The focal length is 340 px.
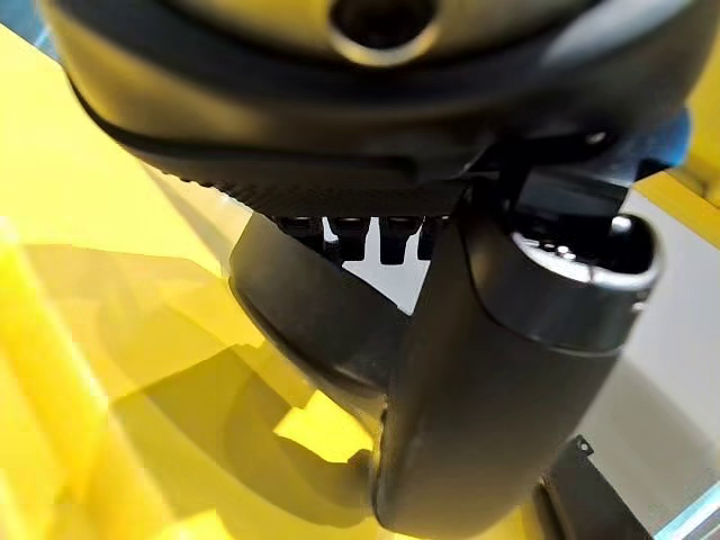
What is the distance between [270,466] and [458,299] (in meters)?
0.075

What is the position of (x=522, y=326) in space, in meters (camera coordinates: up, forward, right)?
(-0.007, 0.055, 0.023)

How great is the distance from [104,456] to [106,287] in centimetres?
5.8

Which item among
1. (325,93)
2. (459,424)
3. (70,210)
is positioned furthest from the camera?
(70,210)

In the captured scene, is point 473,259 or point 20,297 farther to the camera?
point 20,297

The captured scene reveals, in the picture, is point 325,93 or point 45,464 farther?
point 45,464

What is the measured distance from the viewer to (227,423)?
0.100 meters

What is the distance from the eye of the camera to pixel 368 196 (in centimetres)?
7.3

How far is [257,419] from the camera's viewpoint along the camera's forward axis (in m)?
0.107

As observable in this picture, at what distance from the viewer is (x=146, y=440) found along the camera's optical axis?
80 millimetres

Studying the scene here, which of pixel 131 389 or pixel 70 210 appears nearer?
pixel 131 389

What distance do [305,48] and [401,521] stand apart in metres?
0.109

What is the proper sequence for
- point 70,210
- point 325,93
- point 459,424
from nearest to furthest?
point 325,93 < point 459,424 < point 70,210

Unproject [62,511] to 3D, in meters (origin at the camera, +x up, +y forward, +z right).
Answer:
(-0.045, 0.065, -0.061)

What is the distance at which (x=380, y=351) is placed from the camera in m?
0.116

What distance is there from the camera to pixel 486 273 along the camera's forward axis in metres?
0.057

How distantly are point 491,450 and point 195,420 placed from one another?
0.254 feet

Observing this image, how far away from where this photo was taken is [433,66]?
45 mm

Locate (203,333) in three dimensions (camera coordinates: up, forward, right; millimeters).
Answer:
(-18, 126, -64)

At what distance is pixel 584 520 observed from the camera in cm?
15.7

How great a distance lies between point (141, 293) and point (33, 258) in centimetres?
2.9

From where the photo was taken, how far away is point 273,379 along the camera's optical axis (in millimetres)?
128
